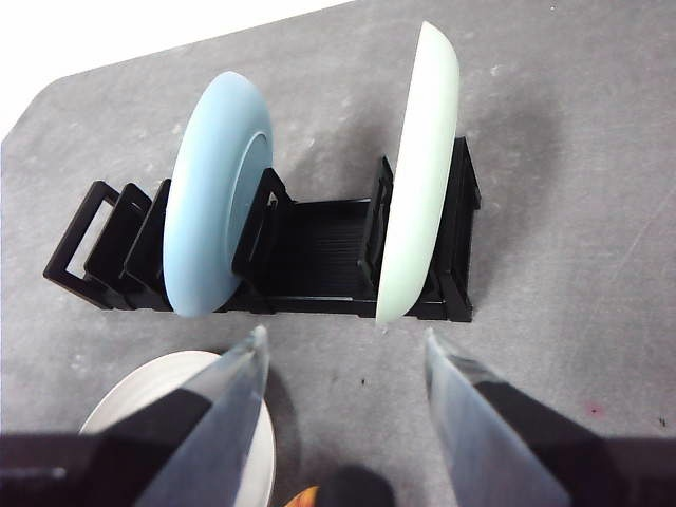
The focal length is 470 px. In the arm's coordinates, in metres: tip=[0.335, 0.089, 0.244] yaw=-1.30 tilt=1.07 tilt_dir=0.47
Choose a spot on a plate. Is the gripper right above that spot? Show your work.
Plate: at (224, 157)
Where the gripper would land: (463, 501)
Error right in the picture ≈ -0.104 m
Error up in the picture ≈ 0.179 m
Picture right, in the arm's axes = (cos(yaw), sin(yaw)) = (cos(-1.30), sin(-1.30)) = (0.267, -0.964)
Picture up, in the arm's axes = (-sin(yaw), cos(yaw)) = (0.964, 0.267)
Move = error right × picture right + error up × picture up = -0.104 × (0.267, -0.964) + 0.179 × (0.964, 0.267) = (0.145, 0.148) m
Target = tip + move = (0.335, 0.089) + (0.145, 0.148) = (0.480, 0.237) m
Distance to move = √(0.145² + 0.148²) = 0.207 m
Lined up (within 0.02 m)? 0.207 ≥ 0.02, so no
